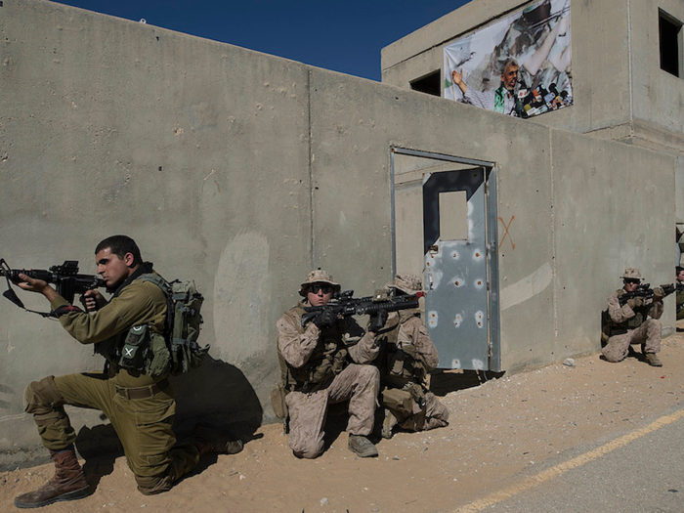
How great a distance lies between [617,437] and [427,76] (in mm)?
10489

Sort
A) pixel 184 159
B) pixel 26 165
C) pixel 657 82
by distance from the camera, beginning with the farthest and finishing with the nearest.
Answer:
1. pixel 657 82
2. pixel 184 159
3. pixel 26 165

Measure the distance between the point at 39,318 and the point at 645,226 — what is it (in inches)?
330

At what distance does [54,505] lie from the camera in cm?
290

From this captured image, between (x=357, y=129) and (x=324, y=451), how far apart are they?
284cm

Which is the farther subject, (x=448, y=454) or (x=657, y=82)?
(x=657, y=82)

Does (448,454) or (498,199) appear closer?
(448,454)

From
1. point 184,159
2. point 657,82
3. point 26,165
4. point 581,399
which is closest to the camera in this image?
point 26,165

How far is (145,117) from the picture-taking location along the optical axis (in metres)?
3.64

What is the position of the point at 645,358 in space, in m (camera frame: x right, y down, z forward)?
(4.11, 1.38, 6.72)

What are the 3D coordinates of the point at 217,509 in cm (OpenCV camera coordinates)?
(-73, 149, 293)

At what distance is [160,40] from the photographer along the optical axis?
3.71 m

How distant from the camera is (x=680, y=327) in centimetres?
919

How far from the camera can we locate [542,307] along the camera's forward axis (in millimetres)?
6289

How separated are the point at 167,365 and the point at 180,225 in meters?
1.19

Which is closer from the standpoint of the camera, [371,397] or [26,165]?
[26,165]

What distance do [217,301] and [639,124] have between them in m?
8.25

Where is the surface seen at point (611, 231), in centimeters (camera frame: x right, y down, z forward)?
(397, -37, 732)

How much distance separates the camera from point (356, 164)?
466cm

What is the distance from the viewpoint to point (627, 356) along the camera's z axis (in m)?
6.96

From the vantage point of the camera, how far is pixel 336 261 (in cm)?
455

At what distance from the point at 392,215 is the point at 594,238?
147 inches

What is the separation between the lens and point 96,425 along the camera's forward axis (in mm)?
3473
